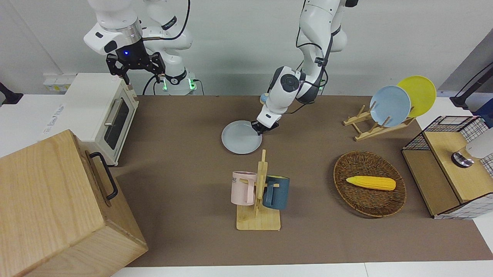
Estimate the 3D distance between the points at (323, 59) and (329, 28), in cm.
10.3
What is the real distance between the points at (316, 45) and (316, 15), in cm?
9.6
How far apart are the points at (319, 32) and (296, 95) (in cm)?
22.9
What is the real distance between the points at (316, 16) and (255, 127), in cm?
47.2
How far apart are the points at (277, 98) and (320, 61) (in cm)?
21.5
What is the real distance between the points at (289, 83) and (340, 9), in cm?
47.3
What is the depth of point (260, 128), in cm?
103.7
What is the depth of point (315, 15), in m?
0.796
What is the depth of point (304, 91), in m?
0.877
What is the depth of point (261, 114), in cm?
89.6
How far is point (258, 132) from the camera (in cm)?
108.3
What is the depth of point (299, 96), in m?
0.898
